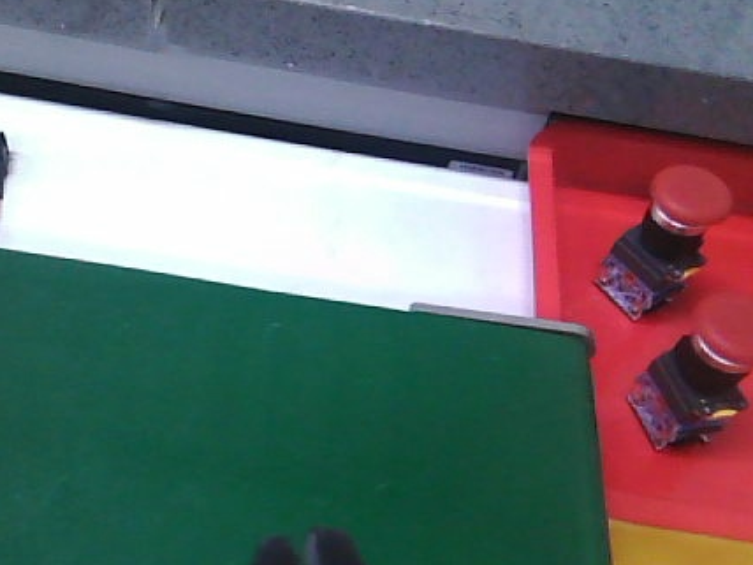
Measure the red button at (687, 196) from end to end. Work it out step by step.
True size: about 3.6 cm
Edge pixels: (651, 196), (731, 196)
Size in the image = 731 - 651 = 80 px
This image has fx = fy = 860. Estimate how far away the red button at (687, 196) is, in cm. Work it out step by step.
Distance from the camera = focal length * true size / size in the image = 860 * 3.6 / 80 = 38.7 cm
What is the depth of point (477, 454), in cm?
32.5
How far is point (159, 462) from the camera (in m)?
0.31
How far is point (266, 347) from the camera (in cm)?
34.4
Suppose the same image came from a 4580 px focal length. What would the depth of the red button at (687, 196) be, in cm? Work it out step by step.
Distance from the camera = focal length * true size / size in the image = 4580 * 3.6 / 80 = 206.1 cm
